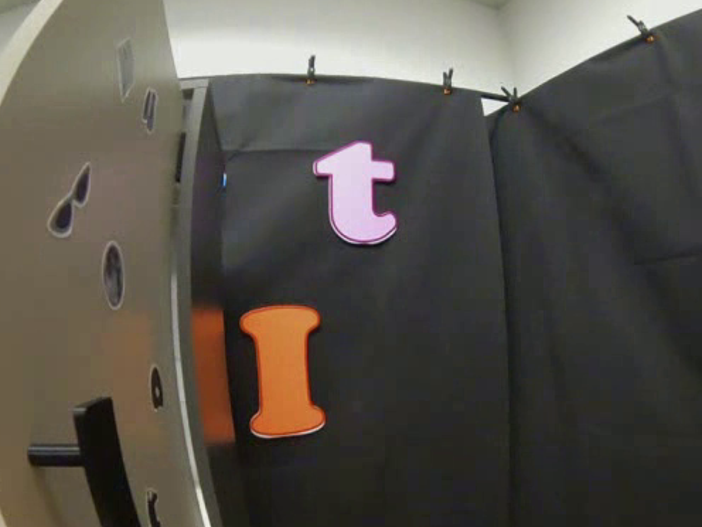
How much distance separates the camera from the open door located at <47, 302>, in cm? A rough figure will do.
16 cm
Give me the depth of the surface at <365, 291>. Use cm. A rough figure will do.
101 cm
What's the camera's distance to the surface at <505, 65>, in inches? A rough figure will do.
64 in
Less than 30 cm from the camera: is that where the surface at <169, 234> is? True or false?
false
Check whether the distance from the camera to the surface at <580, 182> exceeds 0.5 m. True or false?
true
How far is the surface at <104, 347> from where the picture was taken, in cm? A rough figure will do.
22 cm
